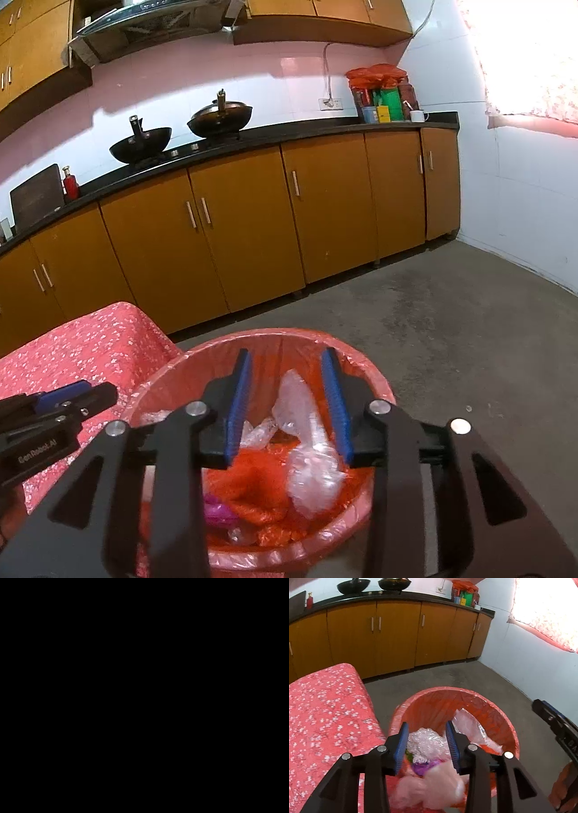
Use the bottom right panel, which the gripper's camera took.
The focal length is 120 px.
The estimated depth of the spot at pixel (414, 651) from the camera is 110.4cm.
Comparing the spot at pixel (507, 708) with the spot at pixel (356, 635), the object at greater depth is the spot at pixel (507, 708).
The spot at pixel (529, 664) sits 119.5cm from the camera.
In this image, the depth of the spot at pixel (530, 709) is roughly 116.0cm.
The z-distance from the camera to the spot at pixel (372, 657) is 89.4cm.
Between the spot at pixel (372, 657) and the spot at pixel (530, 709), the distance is 179.5cm.
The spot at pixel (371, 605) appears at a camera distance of 61.4cm.
